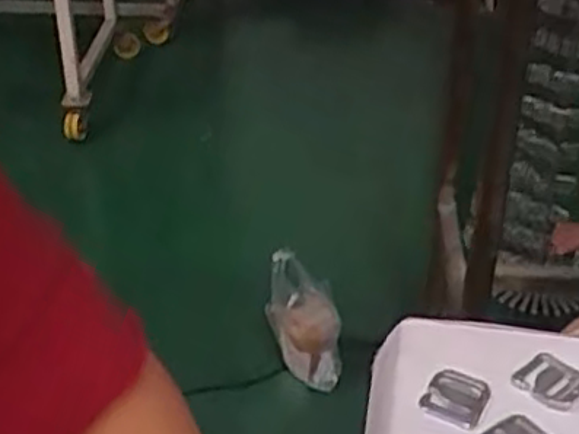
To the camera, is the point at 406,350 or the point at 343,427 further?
the point at 343,427

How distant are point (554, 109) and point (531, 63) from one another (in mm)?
95

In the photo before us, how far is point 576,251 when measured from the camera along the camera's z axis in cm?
201.1

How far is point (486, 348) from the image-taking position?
0.496 m

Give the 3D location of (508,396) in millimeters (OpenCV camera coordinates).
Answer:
(113, 93, 474)

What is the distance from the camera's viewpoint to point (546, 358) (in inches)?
19.29

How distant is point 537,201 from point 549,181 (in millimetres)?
74

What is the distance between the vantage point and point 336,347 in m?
1.572

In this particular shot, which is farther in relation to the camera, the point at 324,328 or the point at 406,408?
the point at 324,328

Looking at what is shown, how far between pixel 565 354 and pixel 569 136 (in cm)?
124.8

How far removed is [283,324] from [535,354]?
1.109 meters

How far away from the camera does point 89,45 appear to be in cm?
267.3

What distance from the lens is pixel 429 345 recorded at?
0.499m

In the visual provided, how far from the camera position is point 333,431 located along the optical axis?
4.925ft

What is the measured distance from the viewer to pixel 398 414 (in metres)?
0.453

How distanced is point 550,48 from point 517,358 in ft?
4.212

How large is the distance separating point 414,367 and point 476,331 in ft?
0.157

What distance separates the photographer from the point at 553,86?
164.1 centimetres

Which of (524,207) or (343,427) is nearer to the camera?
(343,427)

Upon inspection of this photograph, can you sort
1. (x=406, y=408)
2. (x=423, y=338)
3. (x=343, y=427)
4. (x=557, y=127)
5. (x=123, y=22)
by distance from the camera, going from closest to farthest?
(x=406, y=408), (x=423, y=338), (x=343, y=427), (x=557, y=127), (x=123, y=22)

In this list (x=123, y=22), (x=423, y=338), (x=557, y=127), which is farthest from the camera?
(x=123, y=22)

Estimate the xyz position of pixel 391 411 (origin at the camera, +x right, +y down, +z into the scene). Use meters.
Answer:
(0.050, 0.096, 0.455)

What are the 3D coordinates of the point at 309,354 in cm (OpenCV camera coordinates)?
(3.5, 23.4, 157.3)
